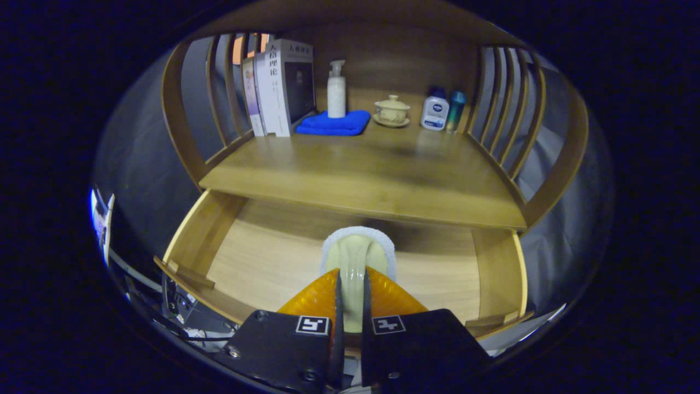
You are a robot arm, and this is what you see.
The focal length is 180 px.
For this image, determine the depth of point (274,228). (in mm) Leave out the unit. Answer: 297
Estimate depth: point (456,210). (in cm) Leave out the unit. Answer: 19
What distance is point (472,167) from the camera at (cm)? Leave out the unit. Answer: 26
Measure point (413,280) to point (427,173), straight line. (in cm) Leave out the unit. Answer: 18
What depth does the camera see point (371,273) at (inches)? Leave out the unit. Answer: 5
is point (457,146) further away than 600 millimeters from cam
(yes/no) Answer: no
